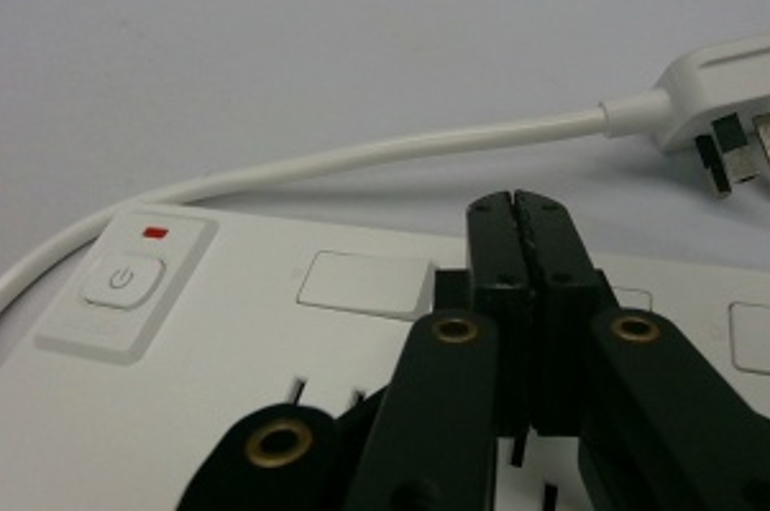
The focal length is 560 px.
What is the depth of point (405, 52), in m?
0.214
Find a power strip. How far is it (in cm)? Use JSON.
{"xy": [226, 312], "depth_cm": 12.0}
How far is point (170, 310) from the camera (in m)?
0.122
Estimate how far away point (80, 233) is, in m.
0.169
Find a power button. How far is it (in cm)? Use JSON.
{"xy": [121, 284], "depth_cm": 12.7}
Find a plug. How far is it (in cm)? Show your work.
Pixel: (722, 95)
Edges: (700, 48), (732, 180)
Apparent size = √((732 - 700)² + (180 - 48)²) = 136 px
Physical size ≈ 3.4 cm
Depth = focal length × physical size / apparent size = 560 × 3.4 / 136 = 14.0 cm
